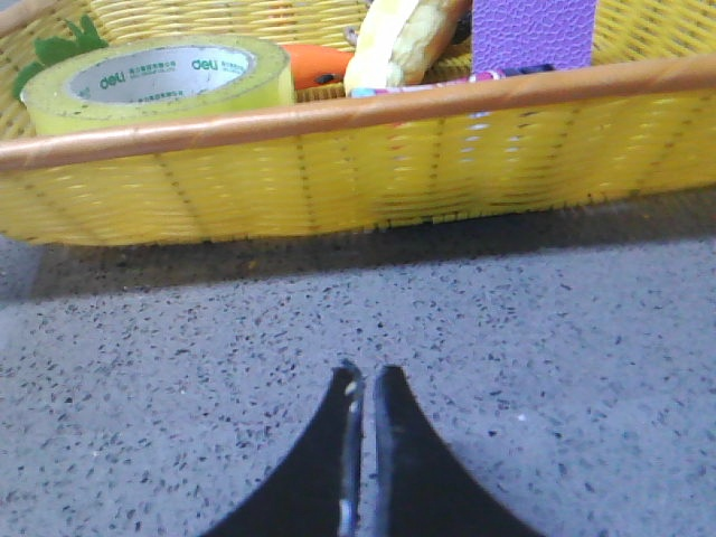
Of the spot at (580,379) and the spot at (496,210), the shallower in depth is the spot at (580,379).
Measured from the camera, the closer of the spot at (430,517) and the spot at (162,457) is the spot at (430,517).
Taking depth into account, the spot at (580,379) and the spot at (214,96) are 0.164 metres apart.
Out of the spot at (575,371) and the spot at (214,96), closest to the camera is the spot at (575,371).
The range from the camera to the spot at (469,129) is 0.172 metres.
